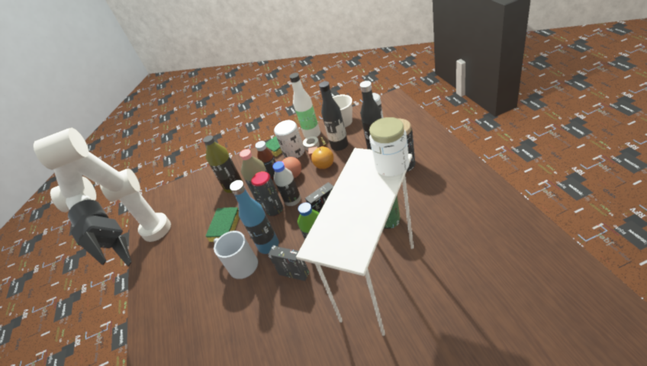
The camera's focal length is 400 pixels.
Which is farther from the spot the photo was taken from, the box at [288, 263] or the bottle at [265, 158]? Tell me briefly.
The bottle.
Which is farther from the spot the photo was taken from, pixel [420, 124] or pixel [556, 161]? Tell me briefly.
Pixel [556, 161].
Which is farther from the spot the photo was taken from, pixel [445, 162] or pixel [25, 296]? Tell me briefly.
Pixel [25, 296].
